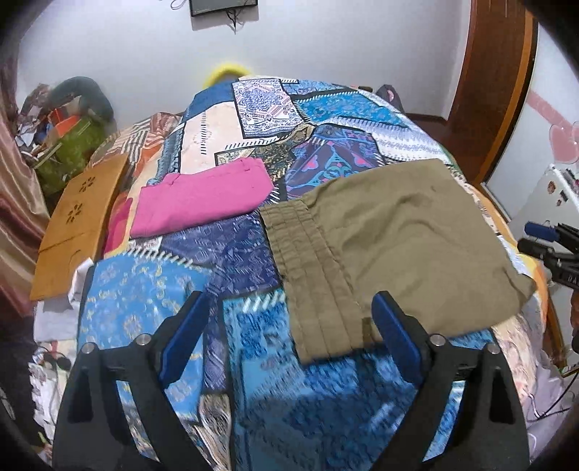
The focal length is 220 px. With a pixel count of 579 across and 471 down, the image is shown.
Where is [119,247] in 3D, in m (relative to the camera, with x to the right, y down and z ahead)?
(-0.304, 0.025, 0.310)

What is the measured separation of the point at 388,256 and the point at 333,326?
0.092 metres

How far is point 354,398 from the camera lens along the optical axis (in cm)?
12.7

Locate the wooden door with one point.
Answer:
(495,91)

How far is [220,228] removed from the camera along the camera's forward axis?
30.2 centimetres

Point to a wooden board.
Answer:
[76,224]

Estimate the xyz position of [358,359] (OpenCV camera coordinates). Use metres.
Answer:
(0.054, 0.099, 0.150)

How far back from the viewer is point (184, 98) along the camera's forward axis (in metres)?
1.193

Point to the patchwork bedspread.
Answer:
[152, 308]

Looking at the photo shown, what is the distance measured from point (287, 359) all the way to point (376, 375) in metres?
0.076

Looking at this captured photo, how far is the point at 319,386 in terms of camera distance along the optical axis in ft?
0.469

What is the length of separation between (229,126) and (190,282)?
0.444 m

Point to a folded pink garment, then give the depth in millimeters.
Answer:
(203, 202), 340 millimeters

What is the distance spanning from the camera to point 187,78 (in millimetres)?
1086

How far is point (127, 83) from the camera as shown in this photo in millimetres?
929

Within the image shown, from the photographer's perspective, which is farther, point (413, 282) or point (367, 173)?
point (367, 173)

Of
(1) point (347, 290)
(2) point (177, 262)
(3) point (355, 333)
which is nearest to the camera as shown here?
(3) point (355, 333)

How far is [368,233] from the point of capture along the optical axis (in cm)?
22.1

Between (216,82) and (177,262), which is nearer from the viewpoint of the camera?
(177,262)

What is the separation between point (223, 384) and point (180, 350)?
0.135 metres

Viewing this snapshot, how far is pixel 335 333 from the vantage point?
0.139m

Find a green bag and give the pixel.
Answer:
(72, 151)
